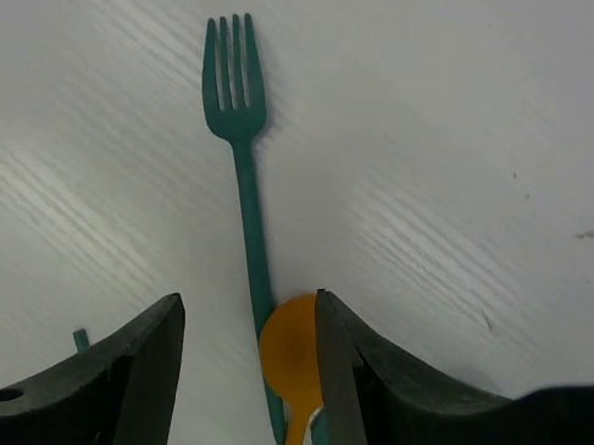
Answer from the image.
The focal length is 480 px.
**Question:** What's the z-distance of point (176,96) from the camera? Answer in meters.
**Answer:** 0.185m

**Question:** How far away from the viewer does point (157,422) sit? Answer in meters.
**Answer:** 0.107m

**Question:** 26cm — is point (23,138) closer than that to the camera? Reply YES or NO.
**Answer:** YES

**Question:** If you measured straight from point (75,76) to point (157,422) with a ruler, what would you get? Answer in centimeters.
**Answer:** 14.1cm

